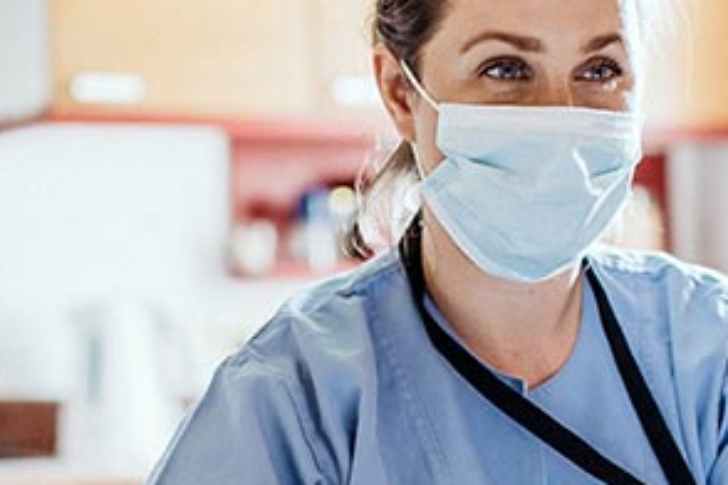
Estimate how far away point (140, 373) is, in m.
3.438
